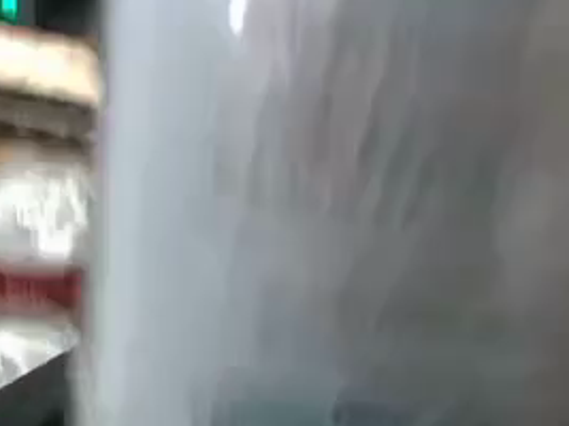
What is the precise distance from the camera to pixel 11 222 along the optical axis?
0.726 feet

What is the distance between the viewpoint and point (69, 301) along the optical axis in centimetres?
20.9

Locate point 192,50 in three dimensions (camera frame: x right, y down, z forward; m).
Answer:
(-0.007, -0.012, 0.051)

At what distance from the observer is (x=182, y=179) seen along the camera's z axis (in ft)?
0.17

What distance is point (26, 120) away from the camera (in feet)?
2.26

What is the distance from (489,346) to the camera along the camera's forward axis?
0.05m

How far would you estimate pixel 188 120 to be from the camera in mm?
52

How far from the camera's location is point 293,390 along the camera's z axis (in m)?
0.05

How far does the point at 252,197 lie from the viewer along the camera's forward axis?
5.2cm

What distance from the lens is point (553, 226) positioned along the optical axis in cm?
5.3
